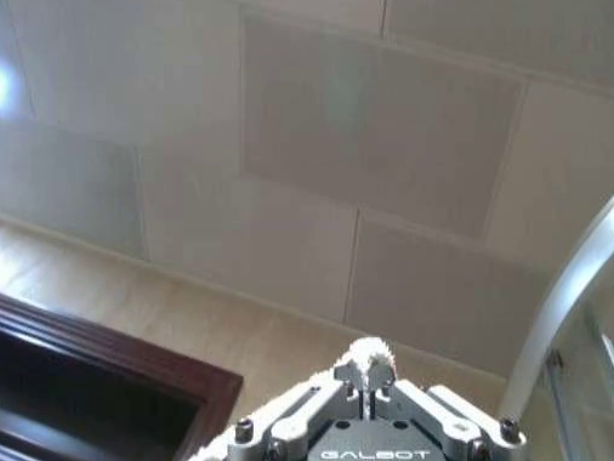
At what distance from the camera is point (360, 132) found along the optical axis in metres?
0.876

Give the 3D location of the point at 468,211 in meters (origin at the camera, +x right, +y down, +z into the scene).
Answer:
(0.361, -0.031, 0.852)

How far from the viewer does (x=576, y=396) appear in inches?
17.00

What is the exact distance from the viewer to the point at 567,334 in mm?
496

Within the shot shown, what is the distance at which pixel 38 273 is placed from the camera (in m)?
1.242

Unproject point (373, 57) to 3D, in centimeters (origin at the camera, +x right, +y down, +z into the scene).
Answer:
(13.8, -26.5, 81.2)

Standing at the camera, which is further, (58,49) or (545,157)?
(58,49)

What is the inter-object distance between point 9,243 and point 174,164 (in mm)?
655

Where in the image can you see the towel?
[363, 353]

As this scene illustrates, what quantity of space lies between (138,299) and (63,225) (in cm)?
36.3

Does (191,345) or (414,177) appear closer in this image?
(414,177)

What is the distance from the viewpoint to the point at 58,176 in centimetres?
124.6

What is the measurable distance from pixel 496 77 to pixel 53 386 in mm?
1171

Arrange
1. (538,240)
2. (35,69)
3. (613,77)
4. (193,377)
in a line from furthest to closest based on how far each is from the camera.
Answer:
(35,69) > (193,377) > (538,240) > (613,77)

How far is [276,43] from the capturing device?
2.868ft

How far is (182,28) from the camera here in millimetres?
938

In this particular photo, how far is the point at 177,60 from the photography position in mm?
971

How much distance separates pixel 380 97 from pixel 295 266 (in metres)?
0.410
